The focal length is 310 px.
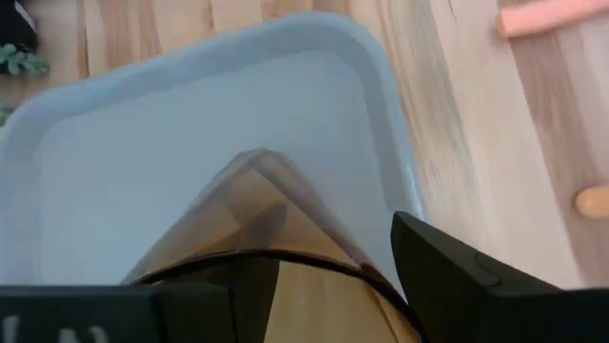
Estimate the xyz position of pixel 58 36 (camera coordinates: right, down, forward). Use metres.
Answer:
(-0.257, -0.140, 0.312)

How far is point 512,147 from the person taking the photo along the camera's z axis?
8.22 inches

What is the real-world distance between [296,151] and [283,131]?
20 millimetres

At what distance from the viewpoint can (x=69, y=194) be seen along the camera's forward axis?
0.922ft

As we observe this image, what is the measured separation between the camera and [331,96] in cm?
24.0

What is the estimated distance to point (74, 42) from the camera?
0.307 m

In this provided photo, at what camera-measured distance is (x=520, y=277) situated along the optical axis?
62 mm

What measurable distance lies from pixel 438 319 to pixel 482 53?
21.4 cm

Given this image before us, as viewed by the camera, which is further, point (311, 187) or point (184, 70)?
point (184, 70)

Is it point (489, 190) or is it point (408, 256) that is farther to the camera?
point (489, 190)

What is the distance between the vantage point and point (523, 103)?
0.211 metres

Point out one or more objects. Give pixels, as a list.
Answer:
- cup [257, 229]

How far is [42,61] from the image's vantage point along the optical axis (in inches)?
11.66

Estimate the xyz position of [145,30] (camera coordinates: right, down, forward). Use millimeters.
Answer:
(-156, -136, 290)

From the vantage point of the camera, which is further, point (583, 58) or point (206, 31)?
point (206, 31)

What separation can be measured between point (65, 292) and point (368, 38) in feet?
0.788

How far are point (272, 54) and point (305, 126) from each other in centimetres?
6.9

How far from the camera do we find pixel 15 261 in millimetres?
266
